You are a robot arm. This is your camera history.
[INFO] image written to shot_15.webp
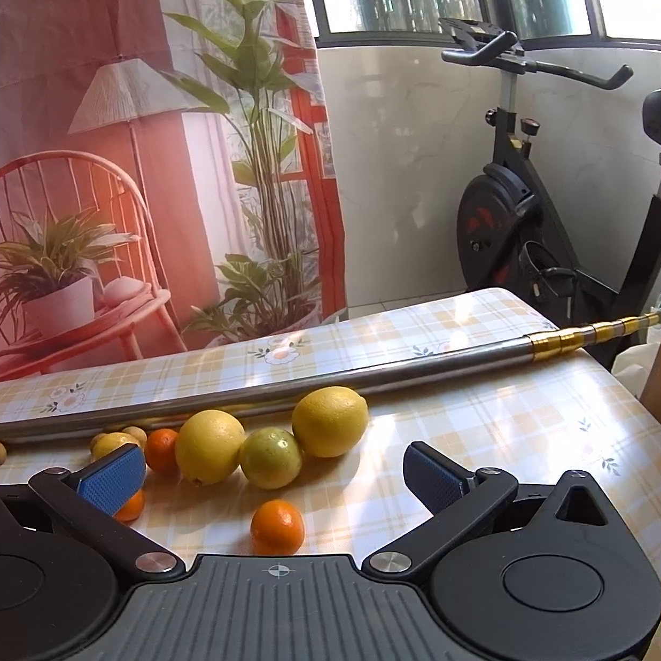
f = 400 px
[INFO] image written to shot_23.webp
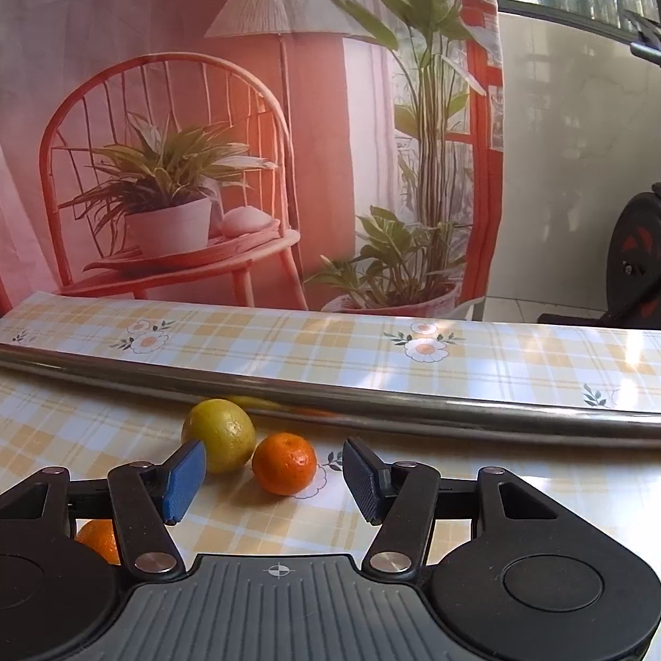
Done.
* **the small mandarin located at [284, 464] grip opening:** 38 mm
